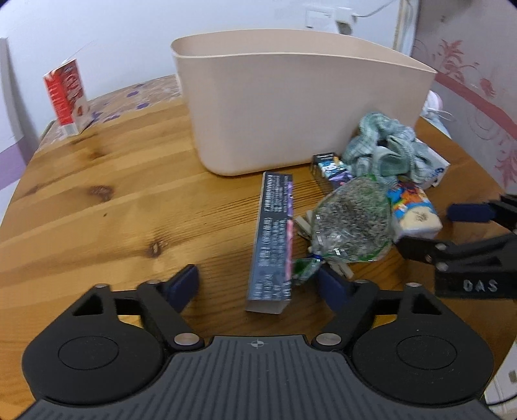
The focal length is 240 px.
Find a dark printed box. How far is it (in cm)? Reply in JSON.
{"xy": [270, 274], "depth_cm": 13.6}
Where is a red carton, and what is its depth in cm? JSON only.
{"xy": [74, 112], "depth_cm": 29.3}
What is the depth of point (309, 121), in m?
0.190
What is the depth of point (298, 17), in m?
0.489
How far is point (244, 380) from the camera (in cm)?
4.5
